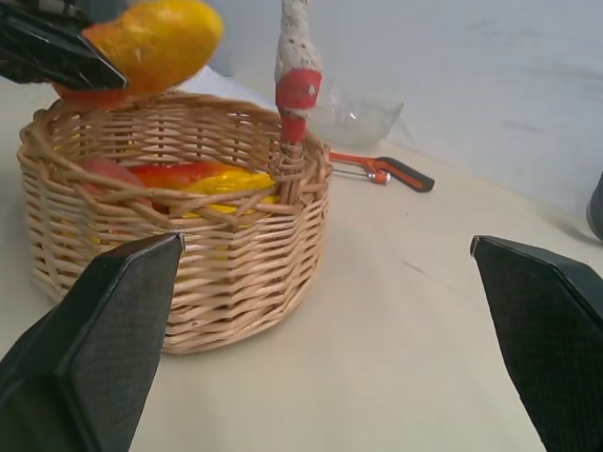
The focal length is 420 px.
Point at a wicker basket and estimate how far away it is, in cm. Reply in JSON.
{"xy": [248, 268], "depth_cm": 21.8}
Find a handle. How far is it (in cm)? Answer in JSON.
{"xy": [407, 175], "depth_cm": 59.9}
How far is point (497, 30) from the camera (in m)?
0.651
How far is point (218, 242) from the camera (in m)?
0.207
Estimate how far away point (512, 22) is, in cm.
63.5
